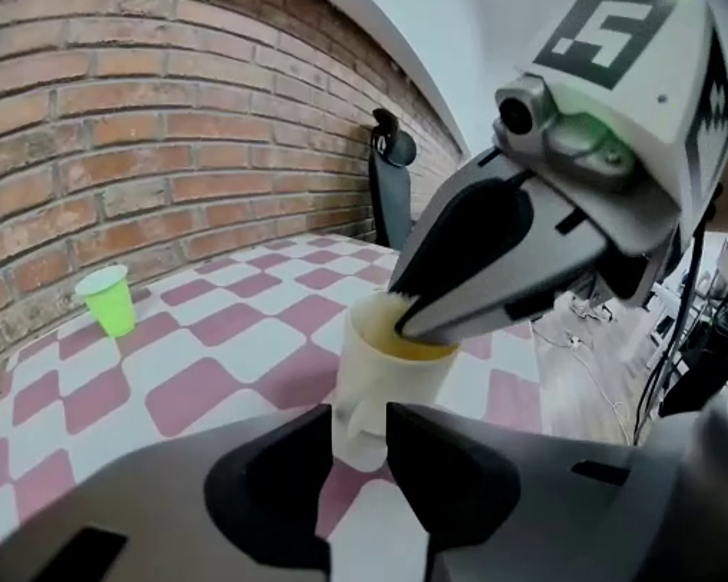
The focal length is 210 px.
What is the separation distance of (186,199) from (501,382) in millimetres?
585

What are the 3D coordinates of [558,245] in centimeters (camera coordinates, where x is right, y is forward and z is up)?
(7.5, 6.7, 1.9)

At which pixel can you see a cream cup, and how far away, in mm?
(379, 365), 119 mm

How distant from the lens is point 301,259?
46.9cm

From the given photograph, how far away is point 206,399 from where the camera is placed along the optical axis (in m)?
0.158

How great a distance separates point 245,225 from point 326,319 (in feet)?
1.143

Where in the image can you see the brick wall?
(117, 123)

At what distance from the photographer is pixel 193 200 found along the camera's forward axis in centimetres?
34.3

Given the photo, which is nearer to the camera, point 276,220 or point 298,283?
point 298,283

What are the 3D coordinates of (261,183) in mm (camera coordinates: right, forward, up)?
(-243, 462, 258)

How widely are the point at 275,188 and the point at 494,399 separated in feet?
1.991

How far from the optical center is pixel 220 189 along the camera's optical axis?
1.259 ft

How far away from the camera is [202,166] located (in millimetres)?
332

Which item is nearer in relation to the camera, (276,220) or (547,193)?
(547,193)

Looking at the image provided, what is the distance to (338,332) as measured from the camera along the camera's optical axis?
270mm

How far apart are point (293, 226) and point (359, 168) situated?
1.254 feet

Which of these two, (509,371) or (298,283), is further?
(298,283)

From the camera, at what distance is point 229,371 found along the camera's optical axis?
0.191m

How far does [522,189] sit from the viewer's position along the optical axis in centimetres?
8.7
